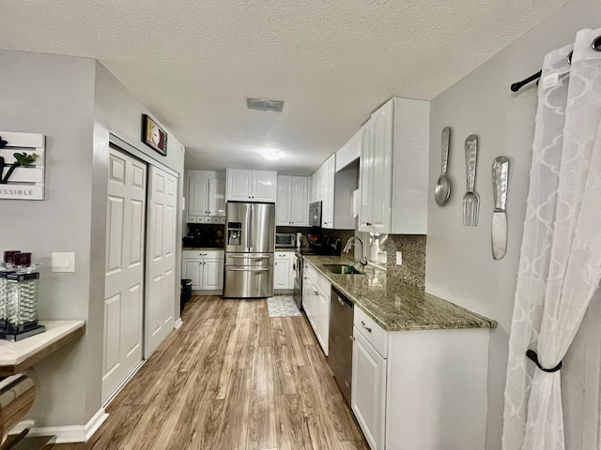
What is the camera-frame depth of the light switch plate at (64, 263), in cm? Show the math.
Opposite edges: (51, 262), (75, 262)
Actual size parallel to the image plane ≈ 14.5 cm
Size in pixels = 75 − 51 = 24 px
Focal length ≈ 260 px
Depth = focal length × actual size / size in pixels = 260 × 14.5 / 24 = 157.1 cm
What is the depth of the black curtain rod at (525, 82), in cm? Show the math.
Opposite edges: (510, 89), (541, 74)
Actual size parallel to the image plane ≈ 16.3 cm
Size in pixels = √((541 − 510)² + (89 − 74)²) = 34 px
Depth = focal length × actual size / size in pixels = 260 × 16.3 / 34 = 124.6 cm
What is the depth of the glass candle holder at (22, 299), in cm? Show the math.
Opposite edges: (23, 272), (21, 333)
Actual size parallel to the image plane ≈ 32.6 cm
Size in pixels = √((23 − 21)² + (333 − 272)²) = 61 px
Depth = focal length × actual size / size in pixels = 260 × 32.6 / 61 = 139.0 cm
